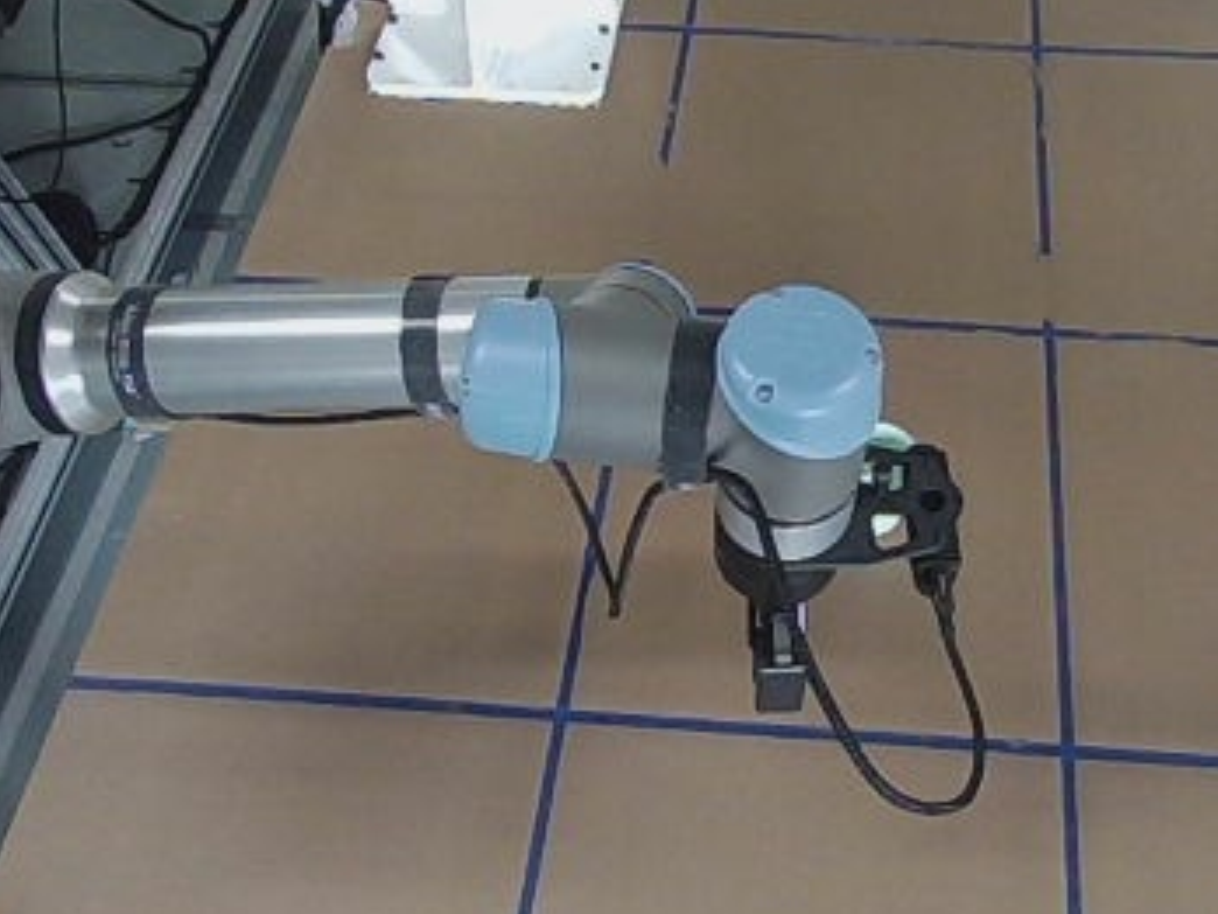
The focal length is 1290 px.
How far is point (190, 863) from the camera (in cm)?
95.9
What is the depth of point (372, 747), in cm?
100.7
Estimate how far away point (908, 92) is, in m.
1.42
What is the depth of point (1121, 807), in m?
0.98
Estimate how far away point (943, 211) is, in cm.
132.4
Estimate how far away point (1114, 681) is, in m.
1.04
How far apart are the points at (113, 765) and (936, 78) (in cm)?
102.5
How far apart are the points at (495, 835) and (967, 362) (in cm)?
57.9
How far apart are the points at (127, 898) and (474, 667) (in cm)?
28.7
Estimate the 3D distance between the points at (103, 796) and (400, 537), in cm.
28.9
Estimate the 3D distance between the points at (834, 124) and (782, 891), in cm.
78.5
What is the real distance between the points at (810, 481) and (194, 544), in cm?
72.9
